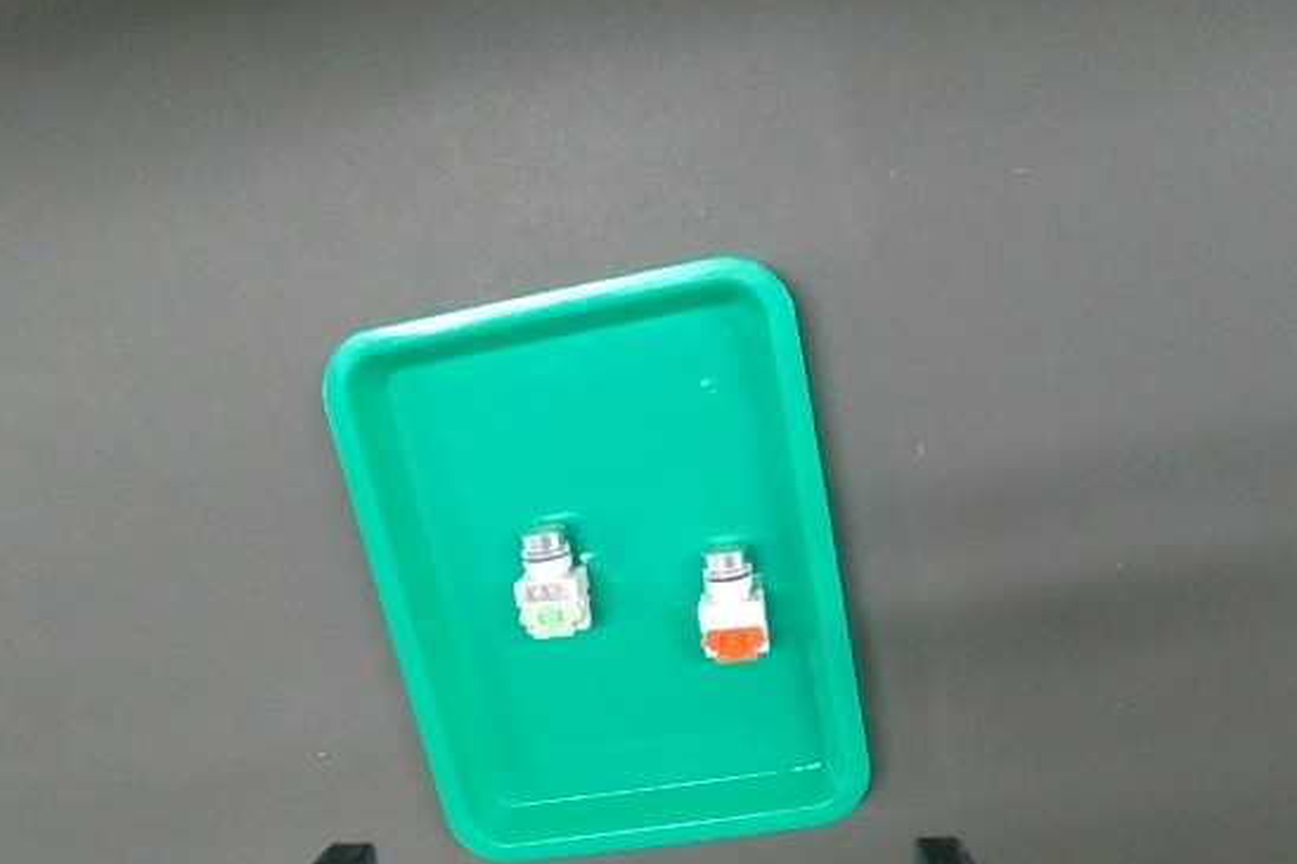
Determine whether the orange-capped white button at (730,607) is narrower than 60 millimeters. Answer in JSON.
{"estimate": true}

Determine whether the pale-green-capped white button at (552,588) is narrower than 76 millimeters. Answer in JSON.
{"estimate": true}

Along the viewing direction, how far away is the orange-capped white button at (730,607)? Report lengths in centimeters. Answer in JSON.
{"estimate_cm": 51.3}

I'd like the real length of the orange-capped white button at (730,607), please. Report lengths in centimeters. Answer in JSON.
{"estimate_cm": 6.4}

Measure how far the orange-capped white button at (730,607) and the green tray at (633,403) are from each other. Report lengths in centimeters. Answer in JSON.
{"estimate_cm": 12.7}

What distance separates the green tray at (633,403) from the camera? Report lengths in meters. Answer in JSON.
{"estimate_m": 0.518}

